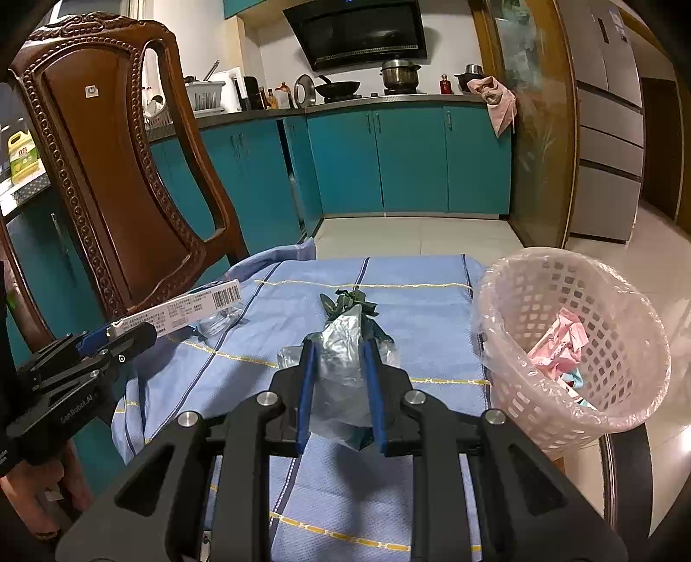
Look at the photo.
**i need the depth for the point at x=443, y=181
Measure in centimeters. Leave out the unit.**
146.8

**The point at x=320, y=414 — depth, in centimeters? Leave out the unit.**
11.2

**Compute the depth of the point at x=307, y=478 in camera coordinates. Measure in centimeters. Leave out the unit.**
17.3

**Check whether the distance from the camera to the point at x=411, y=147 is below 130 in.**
yes

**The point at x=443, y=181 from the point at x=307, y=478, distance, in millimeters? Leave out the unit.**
1641

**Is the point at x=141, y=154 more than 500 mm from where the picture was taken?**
no

